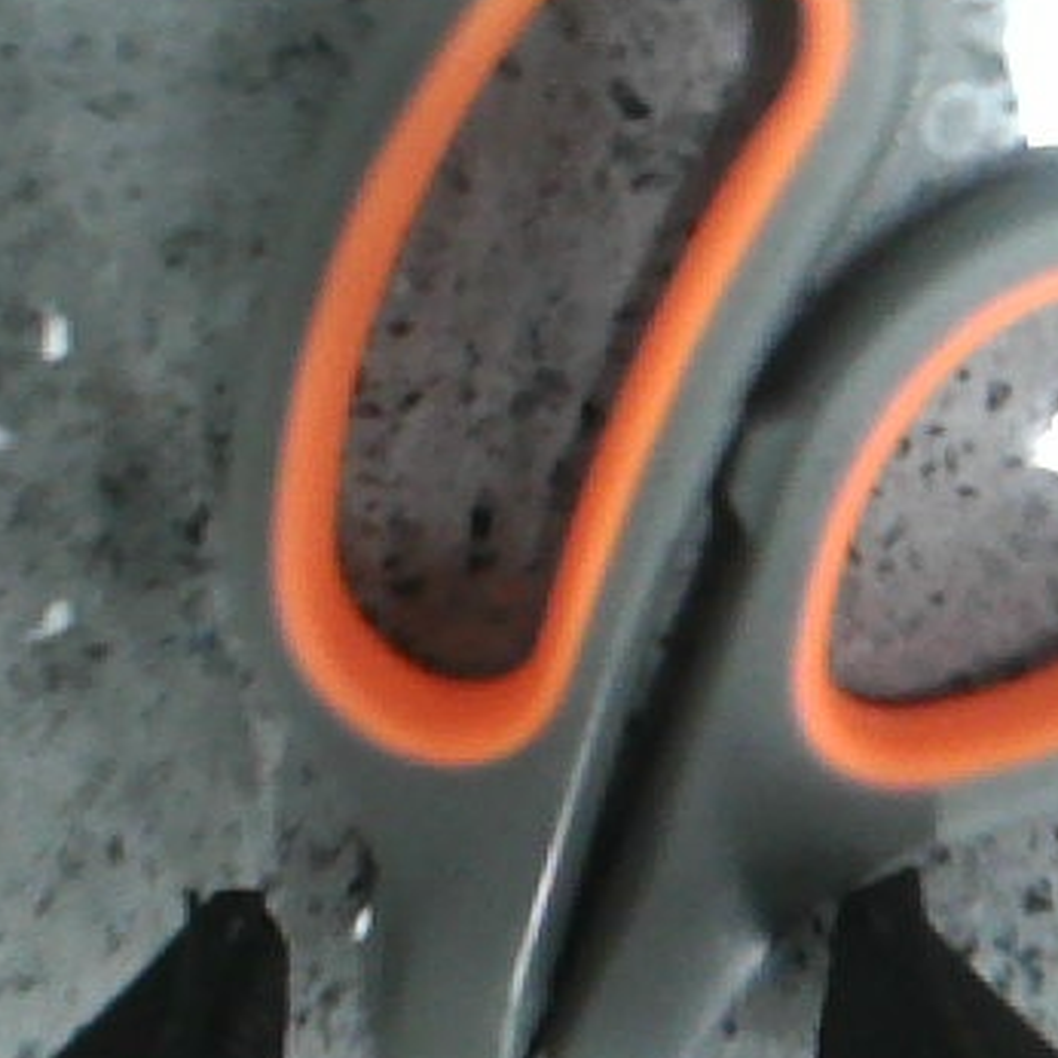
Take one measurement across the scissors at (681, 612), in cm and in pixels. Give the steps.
Physical size ~ 6.6 cm
Edges: (301, 199), (907, 858)
Size in pixels = sqrt((907 - 301)**2 + (858 - 199)**2) = 895 px
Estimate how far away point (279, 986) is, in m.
0.111
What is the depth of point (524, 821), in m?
0.116
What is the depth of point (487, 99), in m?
0.108
